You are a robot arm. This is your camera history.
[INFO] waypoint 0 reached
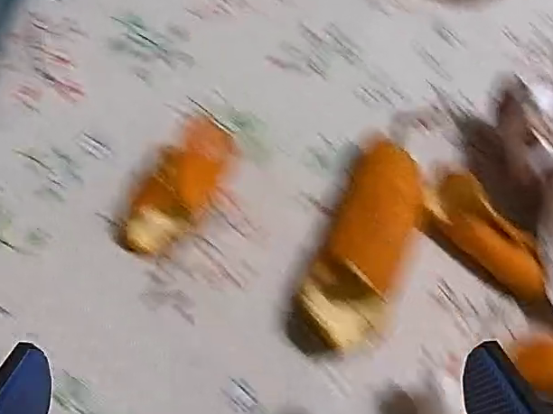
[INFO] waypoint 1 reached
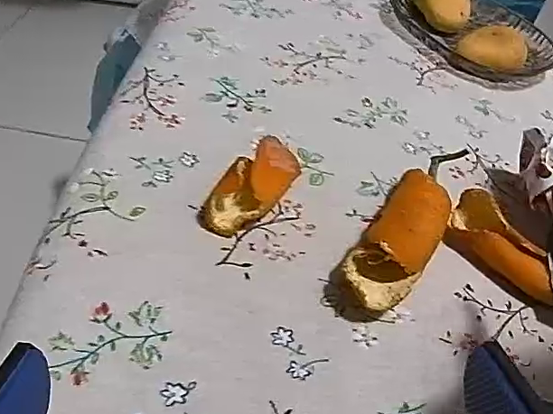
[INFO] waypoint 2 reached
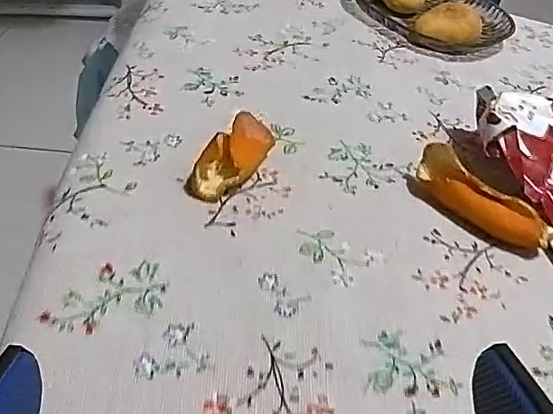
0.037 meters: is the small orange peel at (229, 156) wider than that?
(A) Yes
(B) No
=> B
